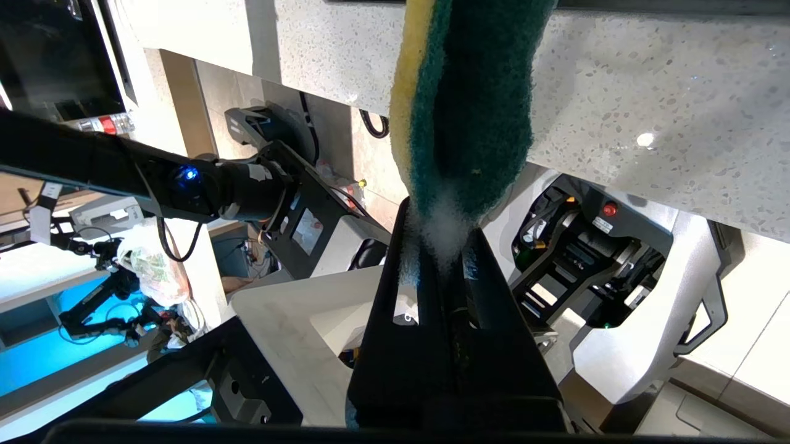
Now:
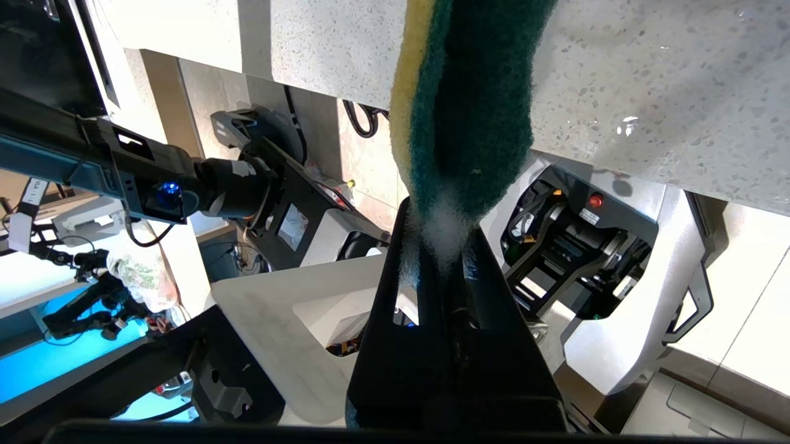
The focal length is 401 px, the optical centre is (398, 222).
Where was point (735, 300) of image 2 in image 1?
[749, 316]
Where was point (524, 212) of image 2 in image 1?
[537, 218]
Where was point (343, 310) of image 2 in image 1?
[357, 319]
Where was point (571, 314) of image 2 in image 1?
[581, 321]
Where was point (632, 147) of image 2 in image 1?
[655, 174]
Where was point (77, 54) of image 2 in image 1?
[97, 50]
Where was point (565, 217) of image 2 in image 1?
[578, 224]
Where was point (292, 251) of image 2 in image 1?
[306, 255]
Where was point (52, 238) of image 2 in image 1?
[69, 231]
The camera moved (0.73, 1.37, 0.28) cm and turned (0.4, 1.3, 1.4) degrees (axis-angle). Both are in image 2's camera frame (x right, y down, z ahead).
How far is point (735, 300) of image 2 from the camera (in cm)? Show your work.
Match in image 1: (749, 316)
Lens distortion: small
With the camera's turn undone = (749, 316) rotated by (-0.4, -1.3, -1.4) degrees = (736, 309)
Shift in y = 309 - 300 = 9 px, too small to triangulate
Depth by eye ~ 95.4 cm
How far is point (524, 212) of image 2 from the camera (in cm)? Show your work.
Match in image 1: (537, 218)
Lens distortion: small
With the camera's turn undone = (537, 218) rotated by (-0.4, -1.3, -1.4) degrees = (527, 218)
Shift in y = 218 - 212 = 6 px, too small to triangulate
Depth by eye ~ 104.3 cm
